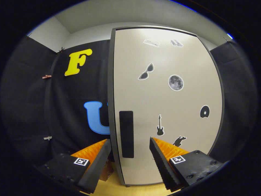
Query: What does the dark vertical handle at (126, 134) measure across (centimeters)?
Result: Approximately 3.2 centimeters.
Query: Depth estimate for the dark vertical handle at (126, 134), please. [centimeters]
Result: Approximately 20.5 centimeters.
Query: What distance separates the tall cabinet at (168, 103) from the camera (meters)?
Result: Approximately 0.202 meters.
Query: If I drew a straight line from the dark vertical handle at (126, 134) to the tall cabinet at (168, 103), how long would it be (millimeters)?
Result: Approximately 132 millimeters.
